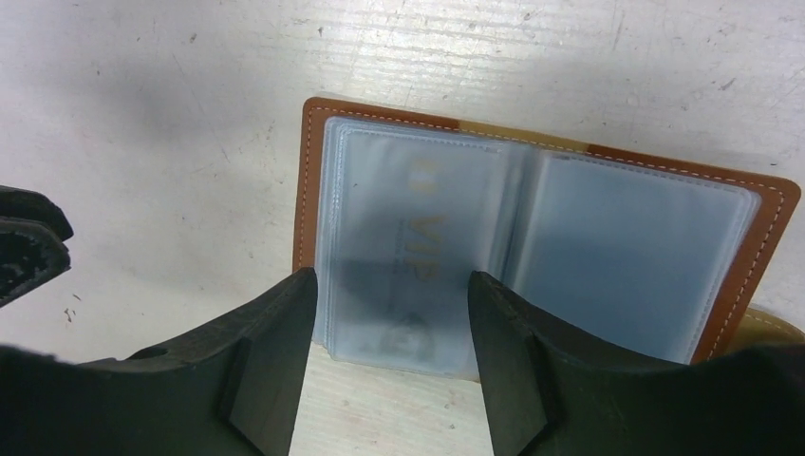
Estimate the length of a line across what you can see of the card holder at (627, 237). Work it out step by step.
Real size ≈ 16.9 cm
Edges: (296, 223), (750, 297)
Apparent size = √((750 - 296)² + (297 - 223)²) = 460 px
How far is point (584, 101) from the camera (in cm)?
13.4
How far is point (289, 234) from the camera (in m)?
0.178
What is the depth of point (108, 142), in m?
0.187
